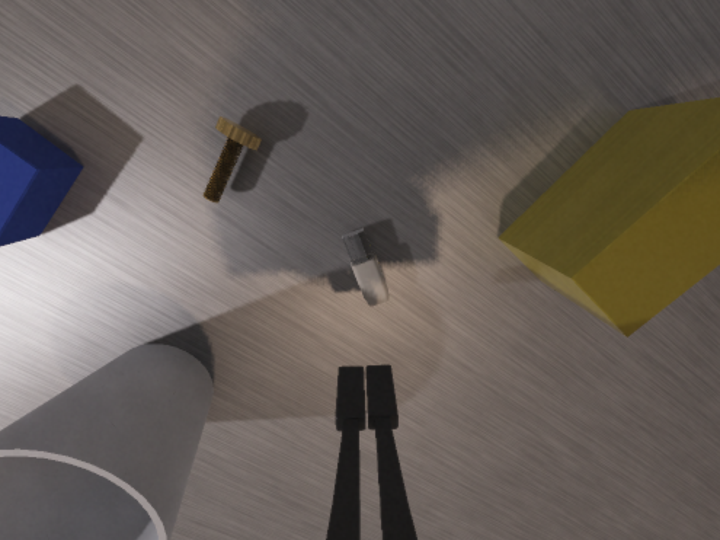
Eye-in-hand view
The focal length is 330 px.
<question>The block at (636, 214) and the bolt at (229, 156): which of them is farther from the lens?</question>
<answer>the bolt</answer>
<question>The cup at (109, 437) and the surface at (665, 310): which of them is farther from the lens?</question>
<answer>the surface at (665, 310)</answer>
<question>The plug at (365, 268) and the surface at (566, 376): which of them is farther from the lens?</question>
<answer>the surface at (566, 376)</answer>
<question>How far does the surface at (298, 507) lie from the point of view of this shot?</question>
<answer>24cm</answer>
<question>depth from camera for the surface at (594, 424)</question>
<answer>23cm</answer>
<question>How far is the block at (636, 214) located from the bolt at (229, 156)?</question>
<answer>16cm</answer>
